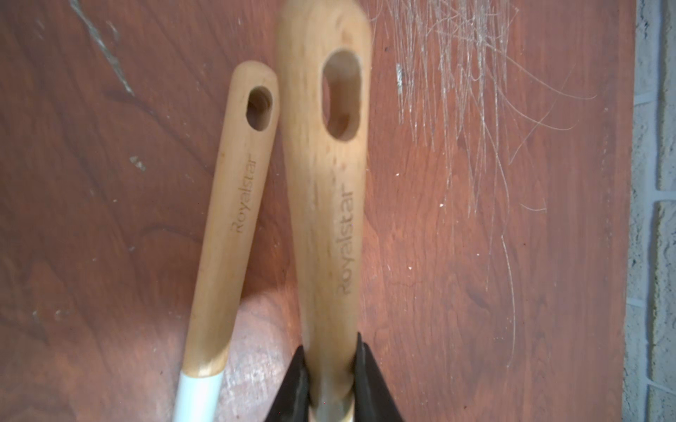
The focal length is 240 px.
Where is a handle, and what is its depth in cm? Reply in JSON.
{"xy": [252, 109], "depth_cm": 9.8}
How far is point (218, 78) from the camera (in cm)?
10.6
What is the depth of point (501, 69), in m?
0.184
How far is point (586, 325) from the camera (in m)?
0.280
